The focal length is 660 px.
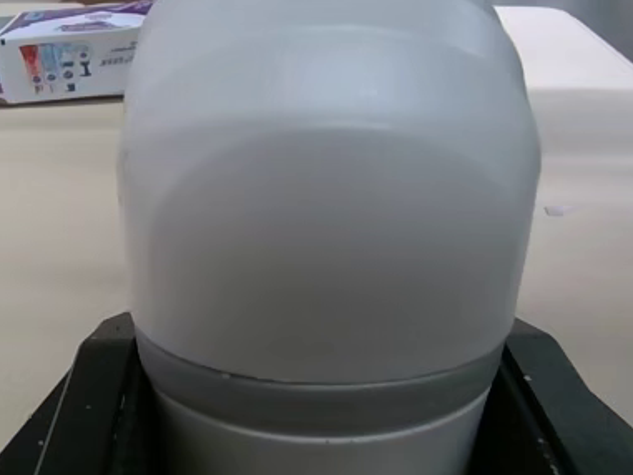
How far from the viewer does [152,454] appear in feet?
0.233

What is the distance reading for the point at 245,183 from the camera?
0.190 feet

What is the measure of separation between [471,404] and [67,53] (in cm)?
33.1

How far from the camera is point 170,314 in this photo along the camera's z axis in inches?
2.46

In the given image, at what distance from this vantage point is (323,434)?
0.064 metres

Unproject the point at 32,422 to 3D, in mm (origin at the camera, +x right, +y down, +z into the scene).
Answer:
(-29, 19, 63)

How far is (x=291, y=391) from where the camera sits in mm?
62

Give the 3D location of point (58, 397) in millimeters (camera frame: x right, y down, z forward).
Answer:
(-27, 17, 66)

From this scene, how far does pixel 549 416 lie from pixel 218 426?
0.033 meters

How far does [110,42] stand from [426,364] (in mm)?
326

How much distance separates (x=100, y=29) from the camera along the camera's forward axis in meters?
0.340

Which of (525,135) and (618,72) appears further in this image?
(618,72)

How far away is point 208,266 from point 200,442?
0.021 metres

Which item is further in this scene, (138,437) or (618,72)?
(618,72)

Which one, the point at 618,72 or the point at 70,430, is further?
the point at 618,72

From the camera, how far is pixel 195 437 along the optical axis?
6.7 centimetres

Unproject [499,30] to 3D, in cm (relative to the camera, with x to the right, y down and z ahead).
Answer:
(1.9, -2.2, 7.4)

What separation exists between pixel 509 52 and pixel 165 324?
1.82 inches

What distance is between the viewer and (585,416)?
67mm

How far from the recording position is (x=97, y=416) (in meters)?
0.063
